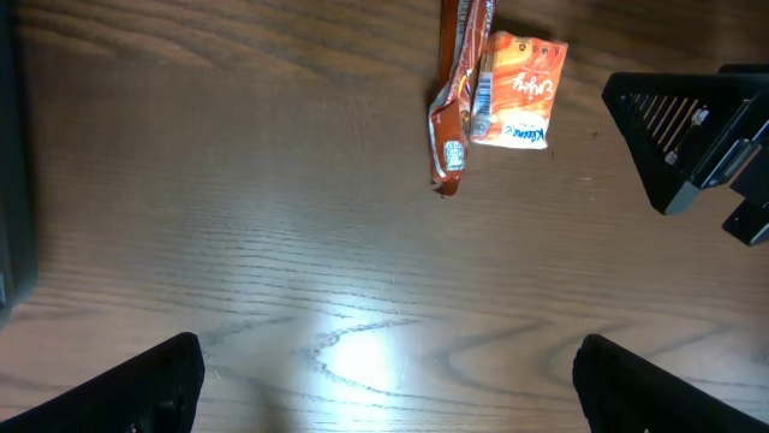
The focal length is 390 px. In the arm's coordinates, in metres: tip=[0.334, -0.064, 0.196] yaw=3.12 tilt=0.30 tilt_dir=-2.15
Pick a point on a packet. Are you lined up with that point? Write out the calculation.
Packet: pixel (522, 64)
Going straight down, the gripper lands at: (342, 207)
Gap right in the image ≈ 0.117 m
Gap up in the image ≈ 0.101 m
Image right, in the arm's axes = (cos(yaw), sin(yaw)) = (cos(3.12), sin(3.12)) = (-1.000, 0.022)
Image up, in the arm's axes = (-sin(yaw), cos(yaw)) = (-0.022, -1.000)
Move = gap right × image right + gap up × image up = 0.117 × (-1.000, 0.022) + 0.101 × (-0.022, -1.000) = (-0.119, -0.098) m
New position = tip + move = (0.334, -0.064) + (-0.119, -0.098) = (0.215, -0.162) m
Distance to move = √((-0.119)² + (-0.098)²) = 0.154 m
Lined up (within 0.02 m)? 0.154 ≥ 0.02, so no
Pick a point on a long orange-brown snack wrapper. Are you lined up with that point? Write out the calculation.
Long orange-brown snack wrapper: pixel (465, 23)
Going straight down, the gripper lands at: (342, 207)
Gap right in the image ≈ 0.077 m
Gap up in the image ≈ 0.124 m
Image right, in the arm's axes = (cos(yaw), sin(yaw)) = (cos(3.12), sin(3.12)) = (-1.000, 0.022)
Image up, in the arm's axes = (-sin(yaw), cos(yaw)) = (-0.022, -1.000)
Move = gap right × image right + gap up × image up = 0.077 × (-1.000, 0.022) + 0.124 × (-0.022, -1.000) = (-0.080, -0.122) m
New position = tip + move = (0.334, -0.064) + (-0.080, -0.122) = (0.254, -0.186) m
Distance to move = √((-0.080)² + (-0.122)²) = 0.146 m
Lined up (within 0.02 m)? 0.146 ≥ 0.02, so no
